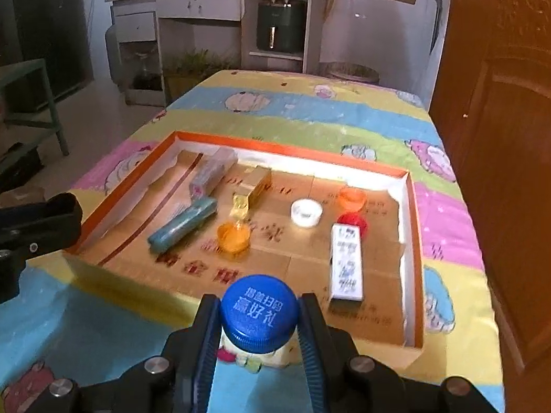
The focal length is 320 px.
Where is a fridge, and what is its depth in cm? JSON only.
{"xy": [20, 32], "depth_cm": 156.3}
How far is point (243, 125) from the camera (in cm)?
49.1
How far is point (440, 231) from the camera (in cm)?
31.7
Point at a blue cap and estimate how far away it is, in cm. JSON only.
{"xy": [259, 309], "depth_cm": 11.4}
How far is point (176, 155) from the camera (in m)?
0.405
